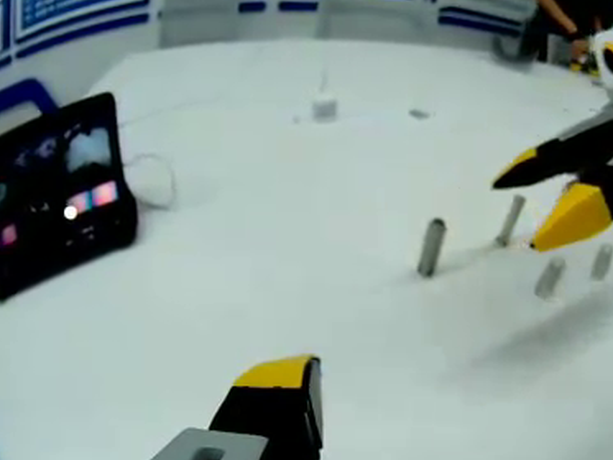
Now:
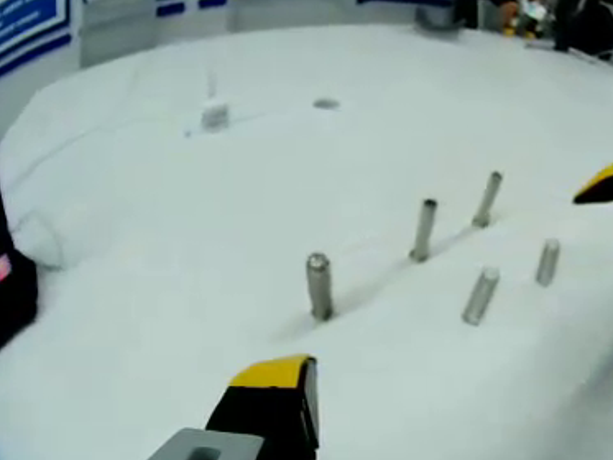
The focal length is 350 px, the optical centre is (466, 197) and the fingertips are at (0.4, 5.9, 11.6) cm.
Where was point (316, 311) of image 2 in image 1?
[422, 268]
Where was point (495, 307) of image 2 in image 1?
[559, 288]
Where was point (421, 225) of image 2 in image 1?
[509, 216]
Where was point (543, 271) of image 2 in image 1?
[598, 269]
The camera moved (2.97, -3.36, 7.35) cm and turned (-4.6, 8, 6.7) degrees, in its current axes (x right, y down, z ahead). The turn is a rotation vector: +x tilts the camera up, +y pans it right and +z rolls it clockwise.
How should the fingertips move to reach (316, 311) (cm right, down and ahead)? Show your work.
Same point in image 1: (422, 268)
Lens distortion: too large to triangulate
Depth: about 21.2 cm
Right of the camera: about -10.1 cm
Down from the camera: about 7.7 cm
Offset = (right, down, depth) - fingertips = (-10.1, 7.7, 21.2) - (0.4, 5.9, 11.6) = (-10.5, 1.8, 9.6) cm
Between the fingers? no
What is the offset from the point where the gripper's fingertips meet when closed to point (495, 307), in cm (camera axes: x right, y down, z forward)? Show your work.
Same point in image 1: (559, 288)
Lens distortion: small
Corrected for the turn = (559, 288) rotated by (4.6, -8, -6.7) degrees = (515, 248)
Shift in y = 248 - 307 = -59 px
Pixels from centre = 248 - 197 = 51 px
Depth = (focal length * move down - pixels from centre * move ahead) / shift = (350 * (-3.36) - 51 * 7.35) / (-59) = (-1176 - 374.85) / (-59) = -1550.85 / (-59) = 26.3 cm
Right of the camera: about 2.3 cm
Down from the camera: about 8.6 cm
Offset = (right, down, depth) - fingertips = (2.3, 8.6, 26.3) - (0.4, 5.9, 11.6) = (1.9, 2.7, 14.7) cm
Between the fingers? no
